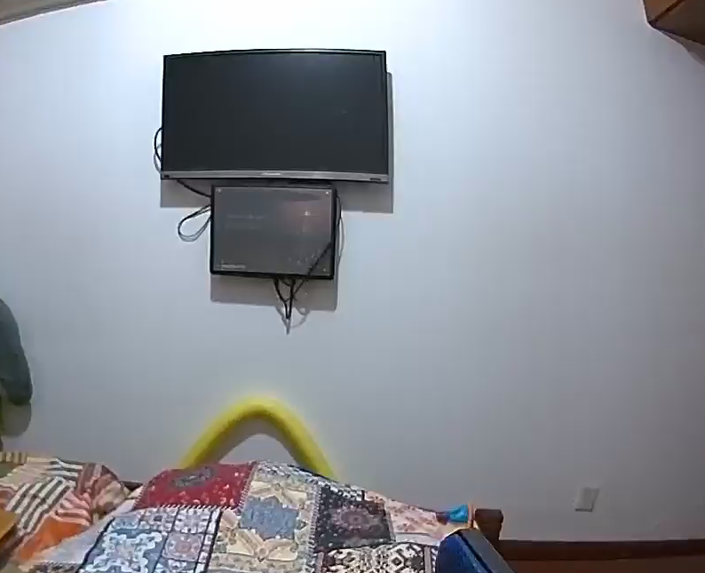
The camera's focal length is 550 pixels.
Taking depth into account, the spot at pixel (342, 37) and the spot at pixel (23, 394) are 1.71 m apart.
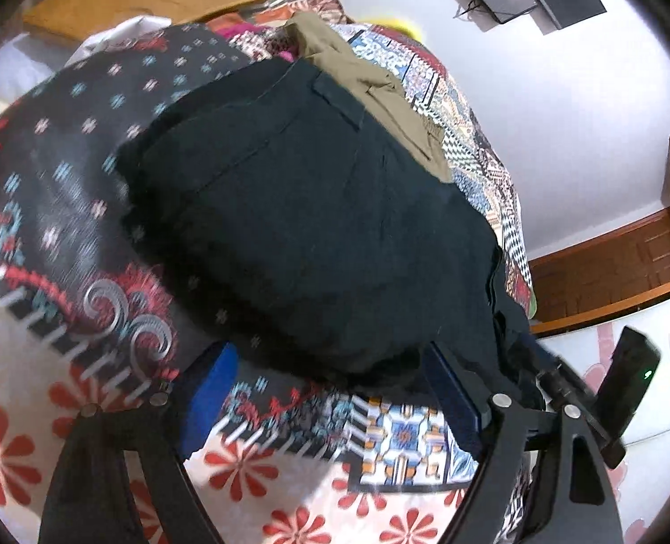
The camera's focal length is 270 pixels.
Taking depth into account, the spot at pixel (473, 227) and the spot at pixel (338, 357) are 0.22 m apart.
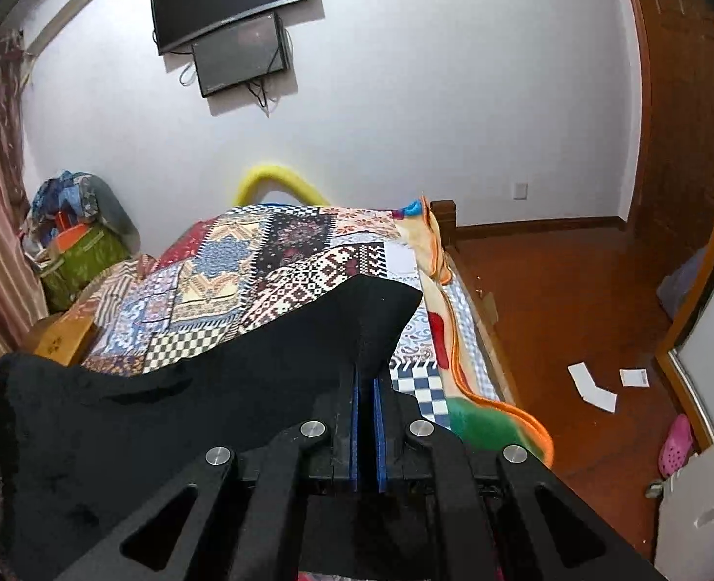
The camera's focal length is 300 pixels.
Taking depth into account, the spot at pixel (525, 227) and the spot at pixel (364, 134) are 1.00 m apart.
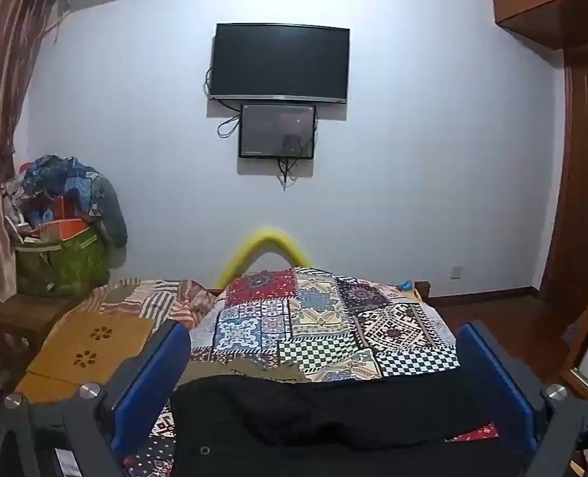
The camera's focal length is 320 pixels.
Taking depth into account, the spot at pixel (529, 157) and the spot at pixel (85, 218) are 2.89 m apart.
